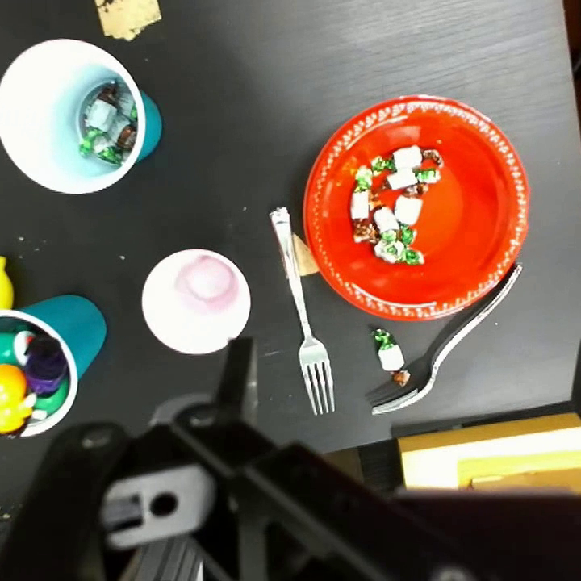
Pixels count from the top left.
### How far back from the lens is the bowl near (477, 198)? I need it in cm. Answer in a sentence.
The camera is separated from the bowl near (477, 198) by 49.7 centimeters.

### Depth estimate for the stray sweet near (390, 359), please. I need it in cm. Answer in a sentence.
Looking through the camera, the stray sweet near (390, 359) is about 54.6 centimeters away.

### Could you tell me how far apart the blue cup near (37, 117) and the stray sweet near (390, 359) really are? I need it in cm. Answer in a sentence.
The distance separating the blue cup near (37, 117) and the stray sweet near (390, 359) is roughly 35.1 centimeters.

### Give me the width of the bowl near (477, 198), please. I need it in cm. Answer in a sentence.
To fit around the bowl near (477, 198), the fingers should spread 17.7 centimeters.

